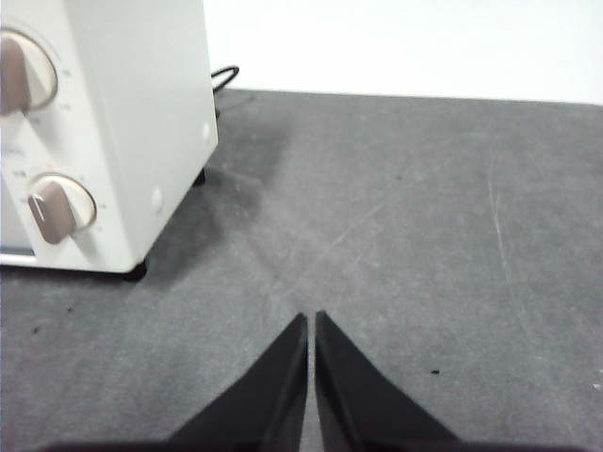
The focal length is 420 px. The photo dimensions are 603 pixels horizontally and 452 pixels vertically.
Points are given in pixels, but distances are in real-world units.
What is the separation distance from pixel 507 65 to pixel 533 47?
4.0cm

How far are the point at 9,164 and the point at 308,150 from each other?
0.32 metres

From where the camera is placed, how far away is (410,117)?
59.5 centimetres

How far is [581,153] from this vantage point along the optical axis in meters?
0.51

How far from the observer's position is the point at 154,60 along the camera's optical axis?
269 millimetres

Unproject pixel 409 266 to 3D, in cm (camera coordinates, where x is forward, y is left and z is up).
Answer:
(32.5, -7.7, -3.2)

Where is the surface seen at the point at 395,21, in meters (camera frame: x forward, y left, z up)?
(0.608, -0.123, 0.290)

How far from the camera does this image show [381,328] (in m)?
0.27

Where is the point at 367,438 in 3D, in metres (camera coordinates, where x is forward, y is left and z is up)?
(0.066, -0.009, -0.033)

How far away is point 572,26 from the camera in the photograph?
23.25 inches

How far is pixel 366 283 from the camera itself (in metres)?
0.31

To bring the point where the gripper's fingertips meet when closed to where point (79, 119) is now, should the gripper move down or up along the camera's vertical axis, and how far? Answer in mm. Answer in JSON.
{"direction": "up", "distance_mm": 82}

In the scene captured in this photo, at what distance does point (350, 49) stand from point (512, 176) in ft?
1.05

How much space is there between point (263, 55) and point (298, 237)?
408 millimetres

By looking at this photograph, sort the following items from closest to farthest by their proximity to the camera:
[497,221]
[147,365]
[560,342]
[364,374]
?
[364,374] < [147,365] < [560,342] < [497,221]

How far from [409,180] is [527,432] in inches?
10.66

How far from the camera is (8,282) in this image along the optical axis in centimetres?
29.8

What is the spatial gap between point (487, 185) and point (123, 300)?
0.35 metres

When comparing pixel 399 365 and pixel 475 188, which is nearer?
pixel 399 365

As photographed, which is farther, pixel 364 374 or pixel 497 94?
pixel 497 94

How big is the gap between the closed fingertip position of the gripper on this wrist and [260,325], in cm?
15.7

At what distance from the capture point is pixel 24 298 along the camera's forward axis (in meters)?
0.28

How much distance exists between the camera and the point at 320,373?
102mm

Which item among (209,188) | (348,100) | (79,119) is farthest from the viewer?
(348,100)

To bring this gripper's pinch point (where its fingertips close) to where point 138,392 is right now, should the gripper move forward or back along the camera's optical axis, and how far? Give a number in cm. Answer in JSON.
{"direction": "forward", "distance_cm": 10.8}

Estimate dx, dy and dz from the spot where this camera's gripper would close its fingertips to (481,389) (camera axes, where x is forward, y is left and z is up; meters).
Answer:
(0.114, -0.095, -0.062)
